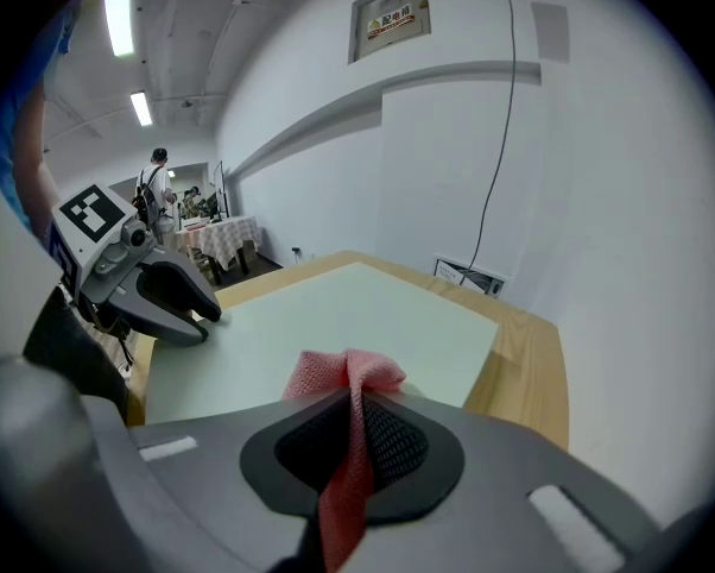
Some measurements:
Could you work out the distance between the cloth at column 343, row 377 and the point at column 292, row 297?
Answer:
13.9 cm
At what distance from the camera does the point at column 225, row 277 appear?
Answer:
215.9 cm
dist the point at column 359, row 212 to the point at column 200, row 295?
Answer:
107.6 cm
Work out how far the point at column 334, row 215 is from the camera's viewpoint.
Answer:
126.4 cm
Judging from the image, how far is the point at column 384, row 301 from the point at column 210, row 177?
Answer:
524.6 cm
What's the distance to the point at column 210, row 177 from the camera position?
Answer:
316.7 cm
